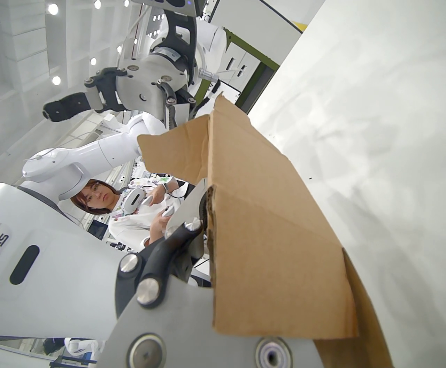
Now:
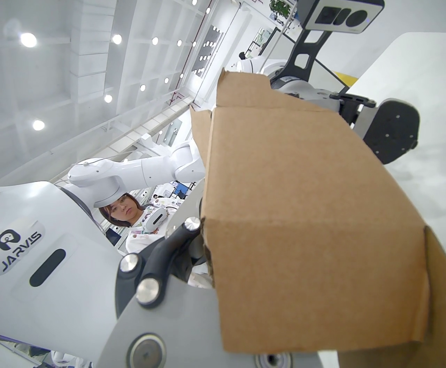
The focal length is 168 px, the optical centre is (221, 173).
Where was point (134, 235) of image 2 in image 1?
[115, 219]
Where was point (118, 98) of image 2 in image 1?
[68, 78]
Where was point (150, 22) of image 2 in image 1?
out of view
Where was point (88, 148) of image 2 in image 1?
[47, 141]
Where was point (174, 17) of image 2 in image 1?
out of view
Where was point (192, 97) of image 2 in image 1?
hidden
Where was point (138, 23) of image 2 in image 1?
out of view
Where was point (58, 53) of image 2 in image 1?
out of view
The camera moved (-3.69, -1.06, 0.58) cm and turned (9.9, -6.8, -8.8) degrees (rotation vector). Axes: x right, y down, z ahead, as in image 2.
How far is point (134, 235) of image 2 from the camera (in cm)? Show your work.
Match in image 1: (115, 219)
Lens distortion: small
Corrected for the turn = (115, 219) rotated by (-9.9, 6.8, 8.8) degrees = (129, 232)
Shift in x = 129 - 134 = -5 px, too small to triangulate
Depth by eye: about 86.8 cm
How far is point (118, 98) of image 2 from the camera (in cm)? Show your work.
Match in image 1: (68, 78)
Lens distortion: too large to triangulate
Depth by eye: about 458.5 cm
